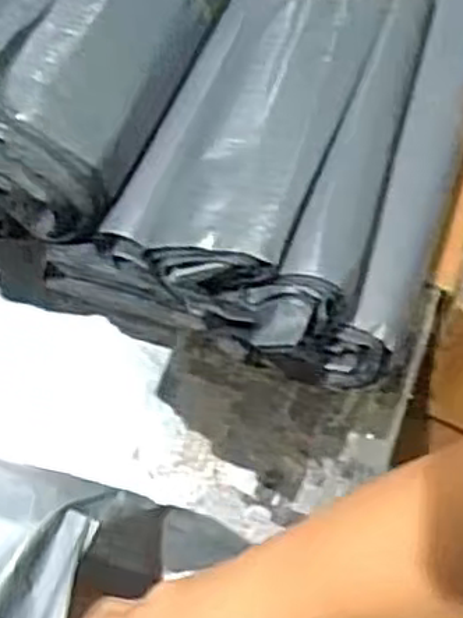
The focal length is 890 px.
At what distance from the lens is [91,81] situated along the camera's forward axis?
60.4 cm

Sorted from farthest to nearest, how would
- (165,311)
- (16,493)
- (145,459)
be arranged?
(165,311) > (145,459) > (16,493)

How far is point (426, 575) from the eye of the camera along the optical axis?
12.53 inches

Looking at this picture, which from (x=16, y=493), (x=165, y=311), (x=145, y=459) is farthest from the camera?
(x=165, y=311)

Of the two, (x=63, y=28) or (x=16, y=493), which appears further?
(x=63, y=28)

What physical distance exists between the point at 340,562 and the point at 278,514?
0.207 m

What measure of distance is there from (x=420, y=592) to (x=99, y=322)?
35.7cm

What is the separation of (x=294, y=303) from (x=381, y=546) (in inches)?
8.35

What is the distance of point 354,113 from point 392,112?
0.141ft

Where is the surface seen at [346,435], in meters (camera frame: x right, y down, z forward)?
(0.076, 0.084, 0.584)

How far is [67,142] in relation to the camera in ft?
1.879

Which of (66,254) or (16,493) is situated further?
(66,254)

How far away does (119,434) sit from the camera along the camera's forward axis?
571mm

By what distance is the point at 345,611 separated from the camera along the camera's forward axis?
337mm

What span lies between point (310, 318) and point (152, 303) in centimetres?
14.4

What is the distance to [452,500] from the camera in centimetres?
31.7

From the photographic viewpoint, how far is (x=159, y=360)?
1.976 feet

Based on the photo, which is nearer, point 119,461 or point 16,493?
point 16,493

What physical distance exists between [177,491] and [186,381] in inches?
3.18

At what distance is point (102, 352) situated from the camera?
0.610 m

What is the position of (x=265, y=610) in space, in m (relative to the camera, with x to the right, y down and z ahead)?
(0.014, 0.123, 0.352)

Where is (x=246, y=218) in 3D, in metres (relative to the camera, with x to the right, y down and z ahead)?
(0.008, -0.051, 0.524)

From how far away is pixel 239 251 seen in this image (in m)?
0.513
